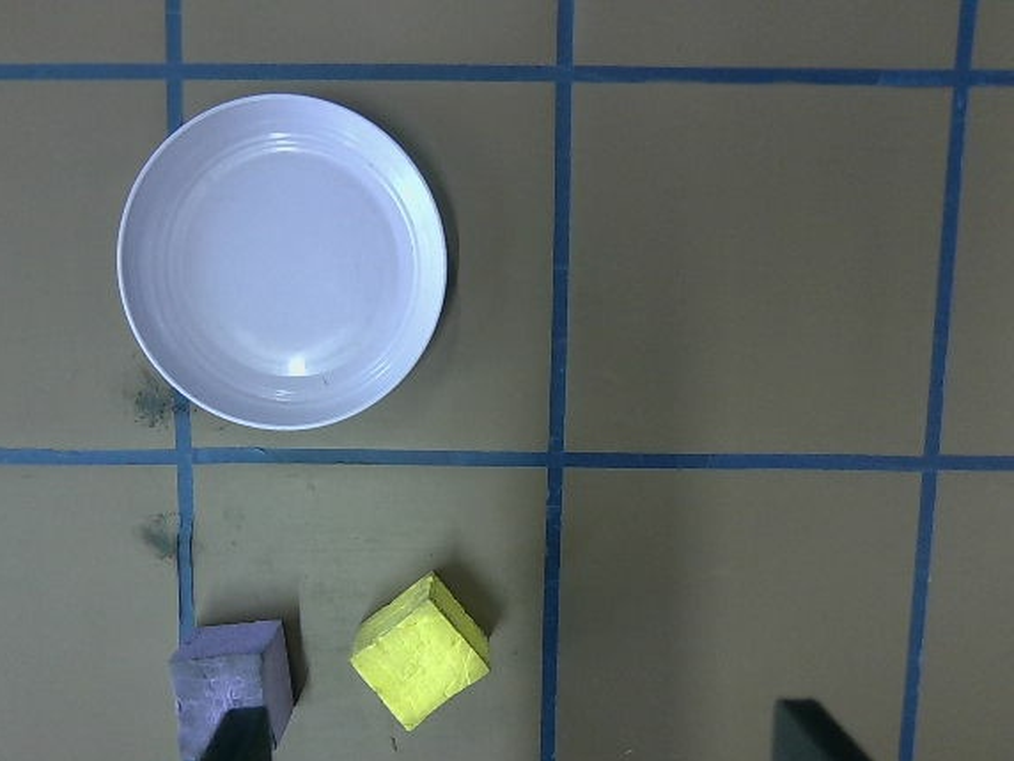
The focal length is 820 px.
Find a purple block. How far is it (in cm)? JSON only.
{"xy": [233, 685], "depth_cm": 48.9}
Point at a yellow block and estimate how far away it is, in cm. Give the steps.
Pixel: (419, 648)
Endpoints: (372, 690), (467, 613)
Apparent size = √((467 − 372)² + (690 − 613)²) = 122 px
True size ≈ 7.4 cm
Distance = focal length × true size / apparent size = 820 × 7.4 / 122 = 49.7 cm
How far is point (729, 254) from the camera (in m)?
0.514
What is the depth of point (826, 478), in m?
0.528
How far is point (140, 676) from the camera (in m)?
0.550
